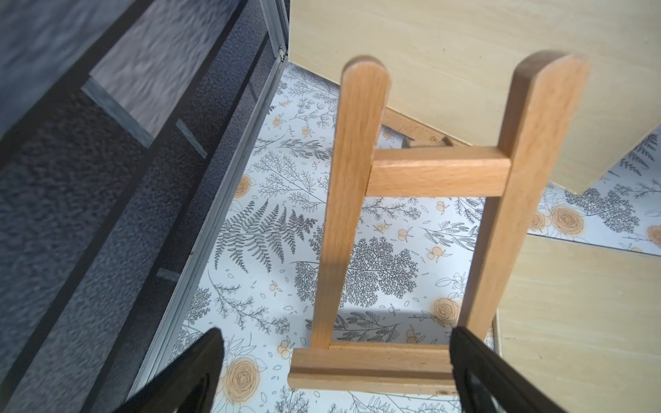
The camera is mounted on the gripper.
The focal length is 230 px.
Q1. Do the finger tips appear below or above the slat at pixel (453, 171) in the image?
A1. below

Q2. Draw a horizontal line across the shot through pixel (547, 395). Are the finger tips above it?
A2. yes

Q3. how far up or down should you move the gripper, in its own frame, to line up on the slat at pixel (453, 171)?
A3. up 5.4 centimetres

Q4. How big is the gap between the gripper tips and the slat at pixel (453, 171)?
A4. 8.4 centimetres

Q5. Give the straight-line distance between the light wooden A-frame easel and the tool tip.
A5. 9.9 centimetres

